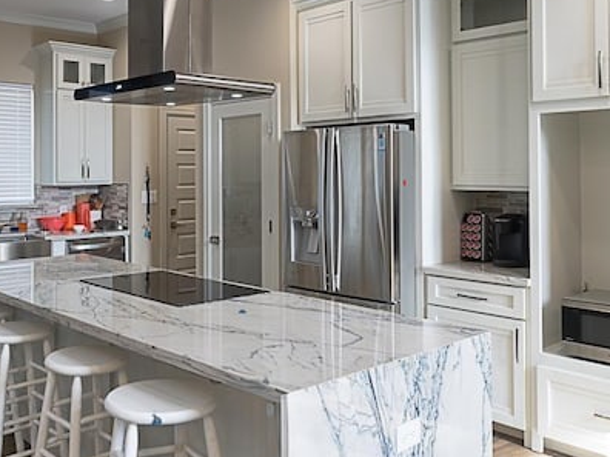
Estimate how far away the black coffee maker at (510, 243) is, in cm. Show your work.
Edges: (510, 212), (510, 267)
True size ~ 30.3 cm
Size in the image = 267 - 212 = 55 px
Focal length ~ 660 px
Distance from the camera = focal length * true size / size in the image = 660 * 30.3 / 55 = 363.6 cm
